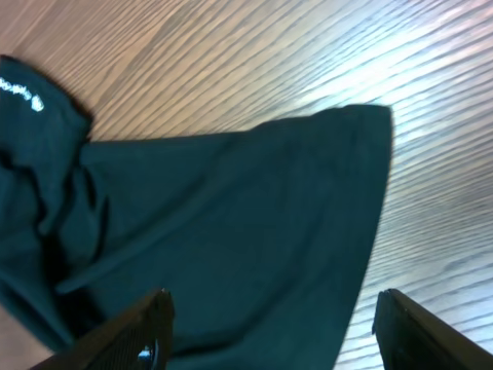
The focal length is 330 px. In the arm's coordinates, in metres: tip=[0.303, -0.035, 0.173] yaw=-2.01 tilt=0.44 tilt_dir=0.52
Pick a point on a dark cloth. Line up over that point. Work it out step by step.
Dark cloth: at (227, 219)
Going straight down, the gripper lands at: (357, 189)
Error right in the picture ≈ -0.117 m
Error up in the picture ≈ -0.038 m
Picture right, in the arm's axes = (cos(yaw), sin(yaw)) = (cos(-2.01), sin(-2.01)) = (-0.425, -0.905)
Picture up, in the arm's axes = (-sin(yaw), cos(yaw)) = (0.905, -0.425)
Move = error right × picture right + error up × picture up = -0.117 × (-0.425, -0.905) + (-0.038) × (0.905, -0.425) = (0.015, 0.122) m
Target = tip + move = (0.303, -0.035) + (0.015, 0.122) = (0.318, 0.087) m
Distance to move = √(0.015² + 0.122²) = 0.123 m
Lined up before moving (within 0.02 m)? 0.123 ≥ 0.02, so no
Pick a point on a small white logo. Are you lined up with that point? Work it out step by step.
Small white logo: at (16, 88)
Going straight down, the gripper lands at: (357, 189)
Error right in the picture ≈ -0.387 m
Error up in the picture ≈ 0.088 m
Picture right, in the arm's axes = (cos(yaw), sin(yaw)) = (cos(-2.01), sin(-2.01)) = (-0.425, -0.905)
Picture up, in the arm's axes = (-sin(yaw), cos(yaw)) = (0.905, -0.425)
Move = error right × picture right + error up × picture up = -0.387 × (-0.425, -0.905) + 0.088 × (0.905, -0.425) = (0.244, 0.313) m
Target = tip + move = (0.303, -0.035) + (0.244, 0.313) = (0.547, 0.278) m
Distance to move = √(0.244² + 0.313²) = 0.397 m
Lined up (within 0.02 m)? 0.397 ≥ 0.02, so no
